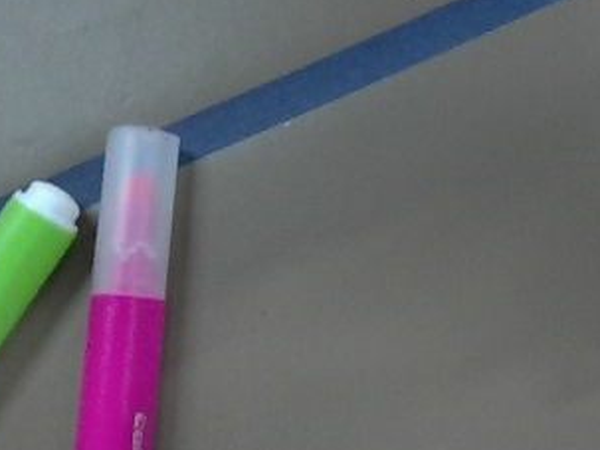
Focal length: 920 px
(1) Where along the depth axis is pixel (454, 205), counting from the camera?
Solution: 7.7 inches
(2) What's the depth of pixel (583, 127) in this frame?
Solution: 7.7 inches
(3) Does the gap between the lens and pixel (331, 139) exceed 17 inches?
Solution: nope
(4) Estimate the camera's range to pixel (337, 217).
Solution: 7.8 inches
(5) How far back from the lens is pixel (135, 18)?
Solution: 8.3 inches
